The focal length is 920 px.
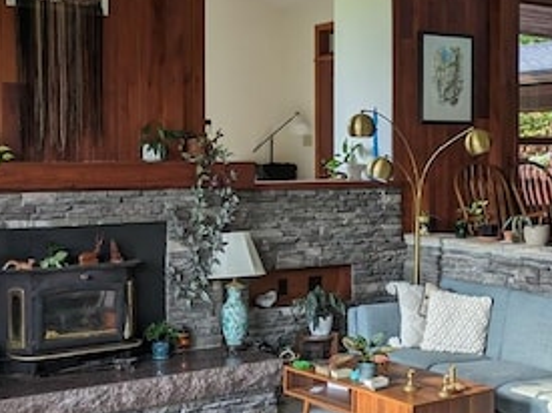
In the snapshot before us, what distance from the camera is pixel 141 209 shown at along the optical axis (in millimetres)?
5881

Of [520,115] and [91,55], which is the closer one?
[91,55]

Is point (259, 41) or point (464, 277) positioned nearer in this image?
point (464, 277)

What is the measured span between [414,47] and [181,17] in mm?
2087

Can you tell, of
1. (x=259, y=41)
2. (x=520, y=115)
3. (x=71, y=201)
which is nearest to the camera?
(x=71, y=201)

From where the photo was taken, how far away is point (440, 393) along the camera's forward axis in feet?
15.4

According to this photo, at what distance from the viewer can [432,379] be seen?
16.4ft

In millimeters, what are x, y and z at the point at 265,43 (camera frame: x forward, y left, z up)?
(10241, 109, 1830)

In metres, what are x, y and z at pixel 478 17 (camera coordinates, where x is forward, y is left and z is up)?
(7.67, -1.72, 1.60)

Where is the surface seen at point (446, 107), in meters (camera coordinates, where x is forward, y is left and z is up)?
(7.47, -1.40, 0.82)

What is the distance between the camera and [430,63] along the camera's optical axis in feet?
24.1

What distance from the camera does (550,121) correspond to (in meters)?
8.26

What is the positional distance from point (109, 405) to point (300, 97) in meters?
5.66

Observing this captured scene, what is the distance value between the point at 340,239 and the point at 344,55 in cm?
167

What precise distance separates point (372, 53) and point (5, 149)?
10.3 ft

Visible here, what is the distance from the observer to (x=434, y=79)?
739cm

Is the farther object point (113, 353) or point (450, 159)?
point (450, 159)

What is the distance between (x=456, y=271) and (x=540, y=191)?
4.19 ft

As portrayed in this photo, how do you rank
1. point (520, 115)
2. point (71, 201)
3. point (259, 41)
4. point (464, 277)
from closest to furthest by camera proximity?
point (71, 201), point (464, 277), point (520, 115), point (259, 41)

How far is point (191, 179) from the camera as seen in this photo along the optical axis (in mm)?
6029

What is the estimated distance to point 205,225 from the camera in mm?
6063

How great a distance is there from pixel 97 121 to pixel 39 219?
2.51 ft

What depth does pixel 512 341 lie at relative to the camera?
5714mm
